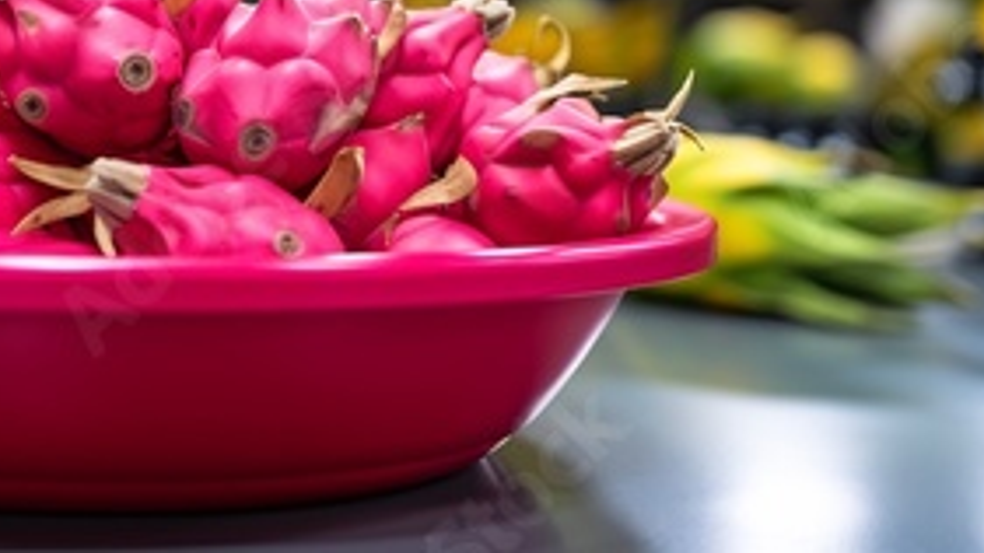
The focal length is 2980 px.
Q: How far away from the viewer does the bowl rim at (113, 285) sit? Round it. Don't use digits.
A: one hundred six centimetres
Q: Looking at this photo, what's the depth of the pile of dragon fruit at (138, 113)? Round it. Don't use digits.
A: one hundred twelve centimetres
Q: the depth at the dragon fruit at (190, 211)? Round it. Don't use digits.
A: one hundred nine centimetres
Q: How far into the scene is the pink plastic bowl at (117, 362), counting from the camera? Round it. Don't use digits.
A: one hundred eight centimetres
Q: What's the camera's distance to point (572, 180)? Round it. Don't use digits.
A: one hundred sixteen centimetres
